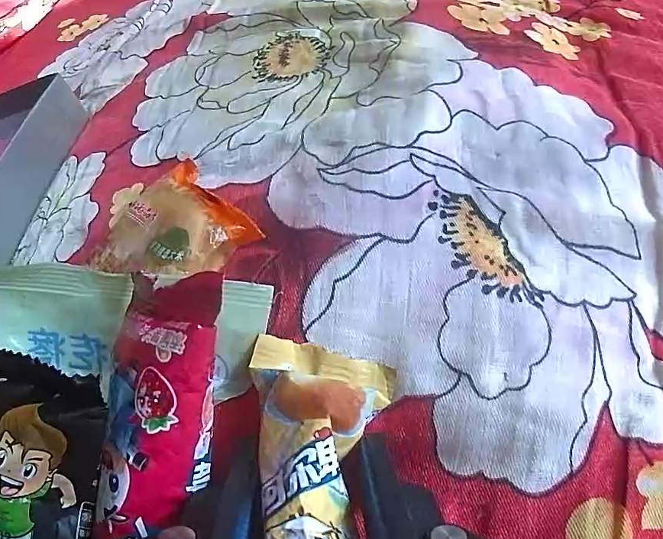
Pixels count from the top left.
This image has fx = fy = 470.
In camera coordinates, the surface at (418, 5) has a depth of 21.2 centimeters.
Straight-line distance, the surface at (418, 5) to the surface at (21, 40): 43.6 centimeters.
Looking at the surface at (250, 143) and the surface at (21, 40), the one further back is the surface at (21, 40).
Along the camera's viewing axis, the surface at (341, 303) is 12.9 centimeters out.
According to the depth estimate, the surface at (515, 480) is 10.0 centimeters from the camera.
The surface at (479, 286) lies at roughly 12.4 centimeters from the camera.
